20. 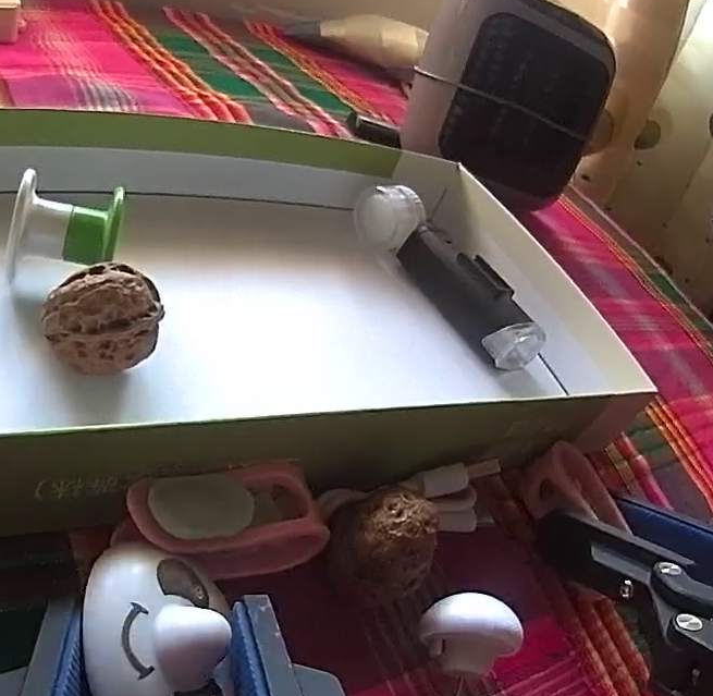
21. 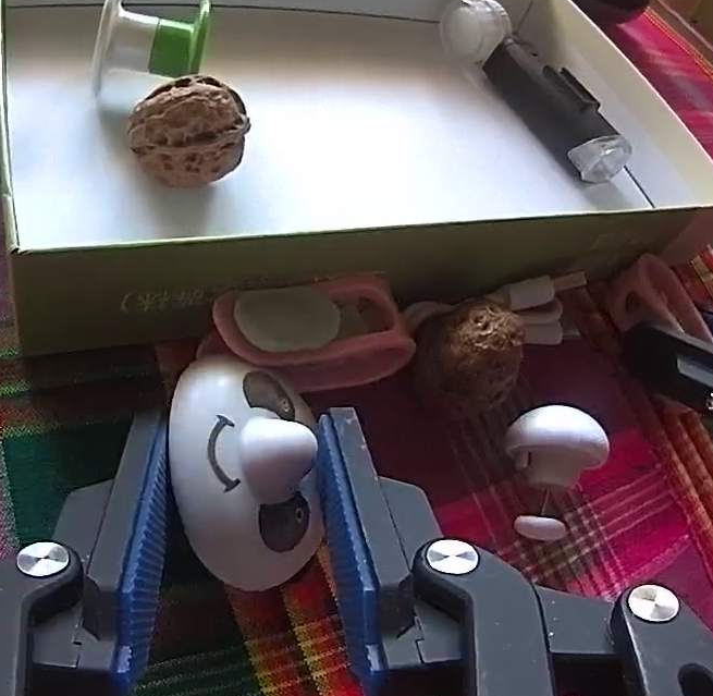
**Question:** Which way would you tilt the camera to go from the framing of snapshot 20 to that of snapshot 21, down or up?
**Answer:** down

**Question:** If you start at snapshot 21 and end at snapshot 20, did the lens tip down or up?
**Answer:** up

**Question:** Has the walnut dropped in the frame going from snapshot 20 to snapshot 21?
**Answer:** no

